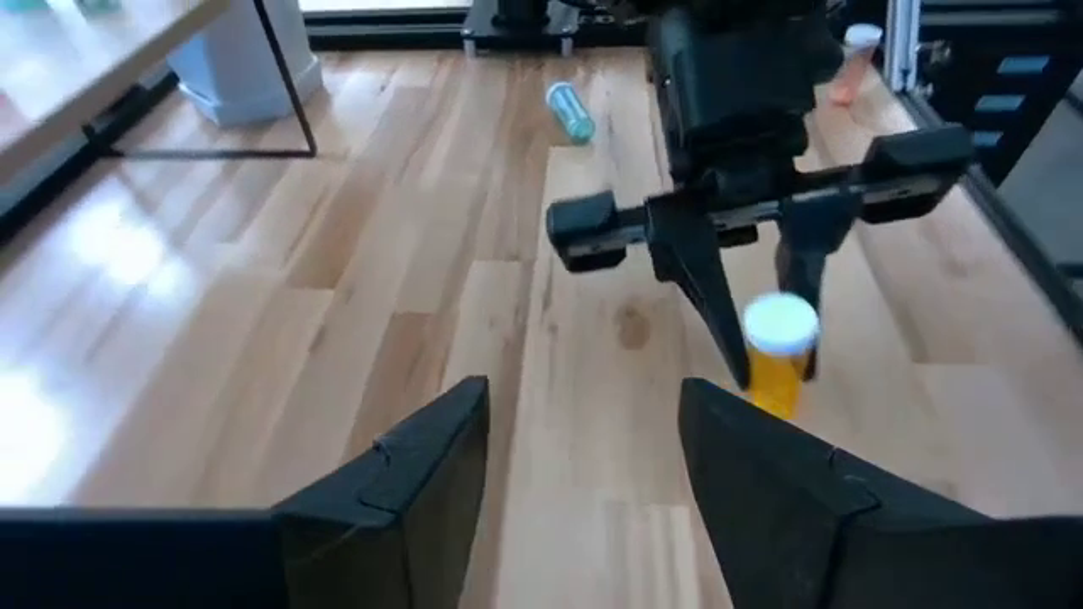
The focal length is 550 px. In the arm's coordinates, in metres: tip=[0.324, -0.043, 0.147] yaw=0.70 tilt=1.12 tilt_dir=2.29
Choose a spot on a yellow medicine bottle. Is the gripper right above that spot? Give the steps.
Yellow medicine bottle: at (780, 320)
Where the gripper would land: below the image
Error right in the image ≈ 0.084 m
Error up in the image ≈ 0.092 m
Image right, in the arm's axes = (cos(yaw), sin(yaw)) = (cos(0.70), sin(0.70)) = (0.765, 0.644)
Image up, in the arm's axes = (-sin(yaw), cos(yaw)) = (-0.644, 0.765)
Move = error right × image right + error up × image up = 0.084 × (0.765, 0.644) + 0.092 × (-0.644, 0.765) = (0.005, 0.124) m
Goal = tip + move = (0.324, -0.043) + (0.005, 0.124) = (0.329, 0.081) m
Distance to move = √(0.005² + 0.124²) = 0.124 m
Lined up (within 0.02 m)? 0.124 ≥ 0.02, so no
